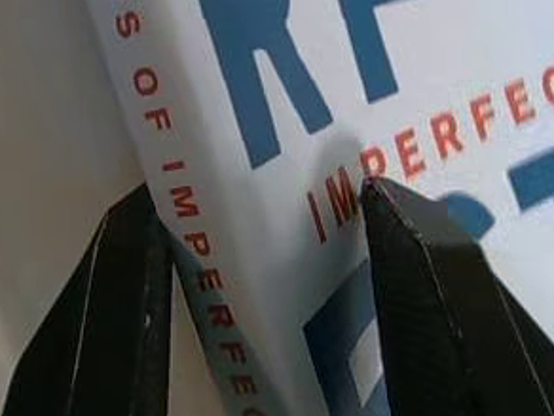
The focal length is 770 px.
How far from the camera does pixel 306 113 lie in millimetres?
101

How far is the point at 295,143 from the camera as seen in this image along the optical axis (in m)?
0.100

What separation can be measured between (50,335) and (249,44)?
42mm

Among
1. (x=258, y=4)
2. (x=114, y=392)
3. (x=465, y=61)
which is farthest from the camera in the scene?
(x=465, y=61)

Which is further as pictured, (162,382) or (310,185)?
(310,185)

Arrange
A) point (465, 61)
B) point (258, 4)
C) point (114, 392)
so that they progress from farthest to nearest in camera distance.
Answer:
point (465, 61) → point (258, 4) → point (114, 392)

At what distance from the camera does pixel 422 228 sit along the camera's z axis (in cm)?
9.1

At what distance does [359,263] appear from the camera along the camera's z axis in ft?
0.353

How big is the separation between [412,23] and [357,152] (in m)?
0.023

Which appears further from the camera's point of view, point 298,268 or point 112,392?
point 298,268

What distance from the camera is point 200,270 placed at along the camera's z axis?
9.4 cm

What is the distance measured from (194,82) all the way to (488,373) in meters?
0.045

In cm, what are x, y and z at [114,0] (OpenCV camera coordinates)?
(-2.0, -2.5, 9.1)

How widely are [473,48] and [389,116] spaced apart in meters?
0.022

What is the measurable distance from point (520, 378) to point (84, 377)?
1.61 inches

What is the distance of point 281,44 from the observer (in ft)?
0.321

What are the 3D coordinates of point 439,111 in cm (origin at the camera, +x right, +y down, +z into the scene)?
(2.5, -1.5, 11.8)

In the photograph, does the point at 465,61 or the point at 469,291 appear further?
the point at 465,61

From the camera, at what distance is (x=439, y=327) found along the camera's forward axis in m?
0.082

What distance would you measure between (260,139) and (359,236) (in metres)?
0.022

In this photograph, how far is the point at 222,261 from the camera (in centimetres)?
9.3

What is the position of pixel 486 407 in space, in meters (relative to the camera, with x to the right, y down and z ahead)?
(0.019, 0.018, 0.074)

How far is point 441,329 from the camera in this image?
8.1cm
